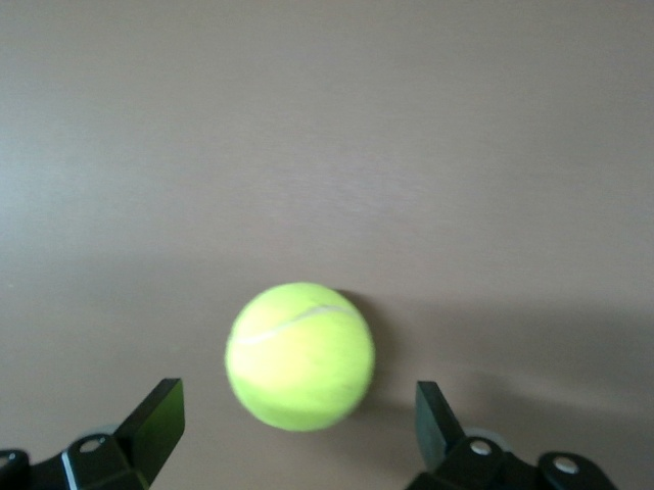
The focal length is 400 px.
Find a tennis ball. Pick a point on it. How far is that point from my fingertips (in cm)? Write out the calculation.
Where the fingertips would meet: at (303, 390), depth ≈ 16.4 cm
Tennis ball: at (300, 349), depth ≈ 15.8 cm
Ahead = object depth − fingertip depth = 15.8 − 16.4 = -0.6 cm
Right of the fingertips ≈ -0.1 cm
Down from the fingertips ≈ -1.8 cm
Total distance = √(ahead² + right² + down²) = √((-0.6)² + (-0.1)² + (-1.8)²) = 1.9 cm
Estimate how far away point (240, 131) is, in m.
0.231
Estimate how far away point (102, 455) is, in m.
0.102
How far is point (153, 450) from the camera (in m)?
0.124
